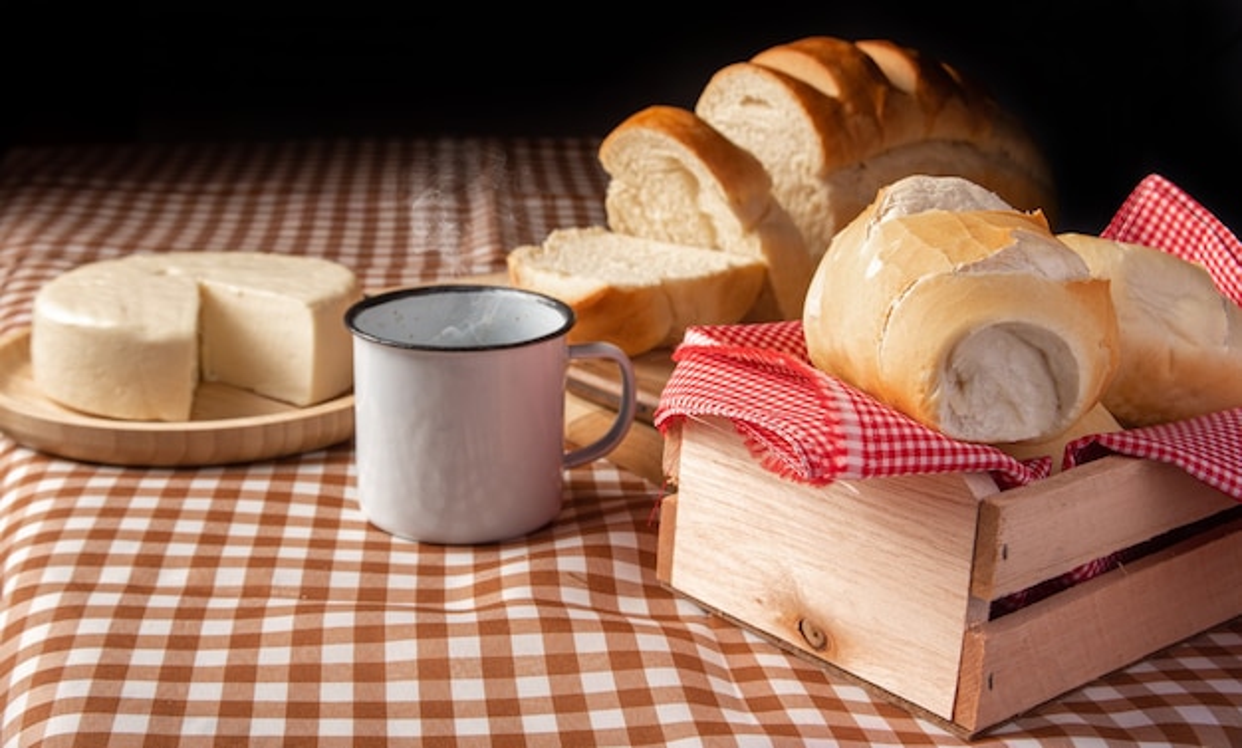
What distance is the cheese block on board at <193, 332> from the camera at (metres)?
0.877 metres
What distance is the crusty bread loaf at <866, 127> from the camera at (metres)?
0.944 metres
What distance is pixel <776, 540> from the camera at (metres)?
0.708 metres
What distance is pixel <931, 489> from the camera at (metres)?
0.662 metres
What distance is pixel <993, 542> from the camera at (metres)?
0.649 metres
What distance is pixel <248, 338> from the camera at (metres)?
0.902 metres
